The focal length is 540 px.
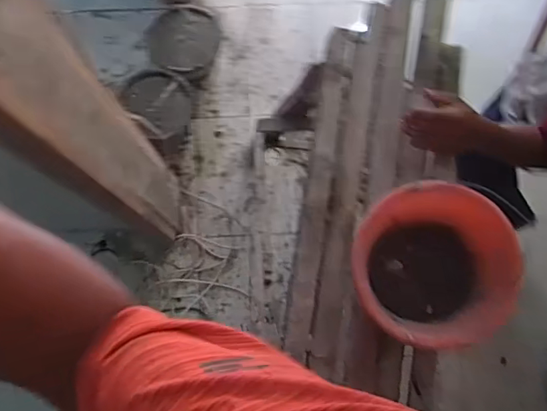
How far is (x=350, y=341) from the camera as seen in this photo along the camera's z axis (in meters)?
0.94

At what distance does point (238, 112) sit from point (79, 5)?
2.841ft

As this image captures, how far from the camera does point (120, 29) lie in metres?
2.21

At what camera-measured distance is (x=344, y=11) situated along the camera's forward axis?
1.85 meters

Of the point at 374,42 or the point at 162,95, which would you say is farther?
the point at 162,95

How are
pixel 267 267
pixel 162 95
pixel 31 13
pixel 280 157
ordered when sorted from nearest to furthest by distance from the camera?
pixel 31 13, pixel 267 267, pixel 162 95, pixel 280 157

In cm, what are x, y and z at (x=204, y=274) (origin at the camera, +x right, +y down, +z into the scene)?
(-26.4, 26.6, 205.8)

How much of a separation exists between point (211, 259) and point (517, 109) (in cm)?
117.7

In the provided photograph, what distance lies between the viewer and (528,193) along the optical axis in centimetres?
186.6

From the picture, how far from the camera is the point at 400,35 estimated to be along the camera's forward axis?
3.495ft

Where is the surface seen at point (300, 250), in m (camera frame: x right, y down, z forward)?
(0.048, 0.080, 0.957)

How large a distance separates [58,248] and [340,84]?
76.7 centimetres

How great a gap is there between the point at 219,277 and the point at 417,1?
130.2cm

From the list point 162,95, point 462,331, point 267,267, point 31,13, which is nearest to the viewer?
point 31,13

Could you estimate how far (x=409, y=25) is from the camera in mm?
1056

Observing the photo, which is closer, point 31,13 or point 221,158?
point 31,13

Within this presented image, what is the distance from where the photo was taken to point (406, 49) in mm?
1059

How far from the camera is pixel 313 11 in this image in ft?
6.59

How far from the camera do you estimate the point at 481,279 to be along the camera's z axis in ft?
2.84

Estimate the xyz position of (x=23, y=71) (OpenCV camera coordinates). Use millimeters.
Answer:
(-371, -198, 793)

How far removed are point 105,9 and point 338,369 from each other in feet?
6.41

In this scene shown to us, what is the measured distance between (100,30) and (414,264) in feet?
6.23

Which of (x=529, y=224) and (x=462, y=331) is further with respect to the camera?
(x=529, y=224)
